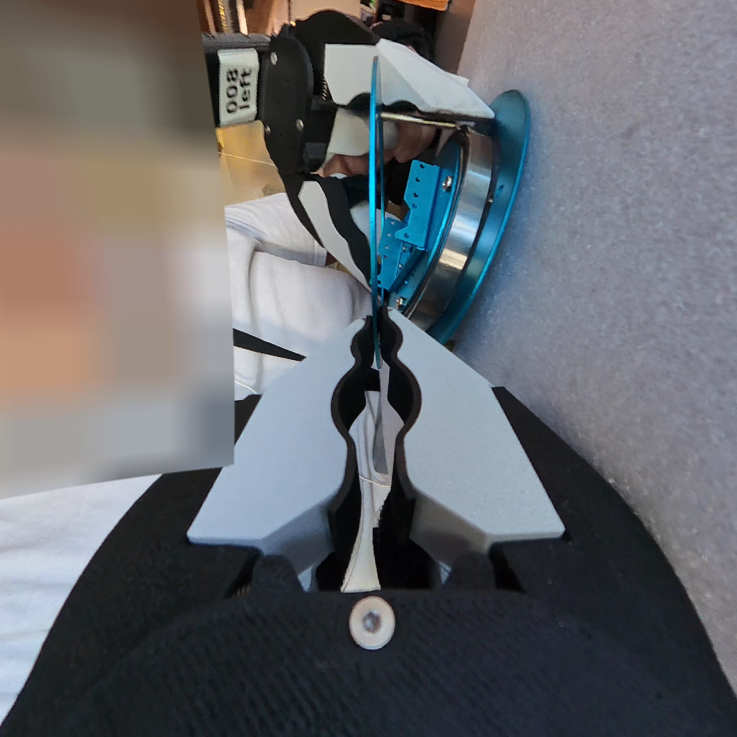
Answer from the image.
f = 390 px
How far into the scene is the spot at pixel 414,309, counting from the camera?
Answer: approx. 5.9 inches
i need the depth for the spot at pixel 245,319
Answer: approx. 14.6 inches
The spot at pixel 565,487 or the spot at pixel 450,179, farther from camera?
Answer: the spot at pixel 450,179
is the spot at pixel 633,263 closer than 6 inches to the camera
Answer: yes
What's the camera depth reading for the spot at pixel 472,510?
Answer: approx. 2.7 inches
Tell me how far into the scene the spot at pixel 434,142 sits, measured from the camera.
Answer: approx. 10.1 inches
distance the spot at pixel 245,319 and the spot at pixel 472,510
Answer: approx. 13.3 inches
